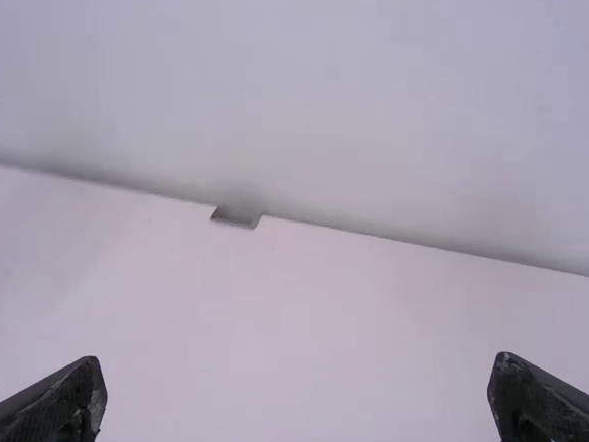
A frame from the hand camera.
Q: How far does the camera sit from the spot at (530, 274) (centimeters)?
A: 46 cm or so.
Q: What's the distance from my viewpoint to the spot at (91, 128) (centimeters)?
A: About 57 cm from the camera.
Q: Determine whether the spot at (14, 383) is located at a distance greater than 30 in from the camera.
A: No.
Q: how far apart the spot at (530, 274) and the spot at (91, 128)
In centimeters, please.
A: Straight line: 61 cm.
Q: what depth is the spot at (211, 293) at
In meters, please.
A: Close to 0.45 m.
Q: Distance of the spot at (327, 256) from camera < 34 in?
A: Yes.
